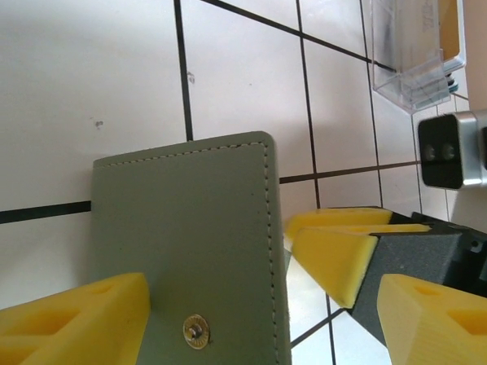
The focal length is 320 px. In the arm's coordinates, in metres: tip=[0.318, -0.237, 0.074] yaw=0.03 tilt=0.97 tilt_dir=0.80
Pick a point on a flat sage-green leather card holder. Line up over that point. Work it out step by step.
Flat sage-green leather card holder: at (191, 235)
Going straight down, the gripper lands at: (154, 266)
Offset right in the picture ≈ -0.021 m, after correcting for the viewing angle (in raw pixels, the point is right of the landing spot)
Offset up in the picture ≈ 0.016 m
Picture right, in the arm's axes = (cos(yaw), sin(yaw)) = (cos(0.03), sin(0.03)) = (1.000, 0.030)
Picture up, in the arm's axes = (-sin(yaw), cos(yaw)) = (-0.030, 1.000)
Move = offset right · picture right + offset up · picture up = -0.021 · (1.000, 0.030) + 0.016 · (-0.030, 1.000) = (-0.021, 0.015) m
New position = tip + move = (0.318, -0.237) + (-0.021, 0.015) = (0.297, -0.222) m
Distance to move = √((-0.021)² + 0.015²) = 0.026 m
Lined up before the move (within 0.02 m)? 0.026 ≥ 0.02, so no
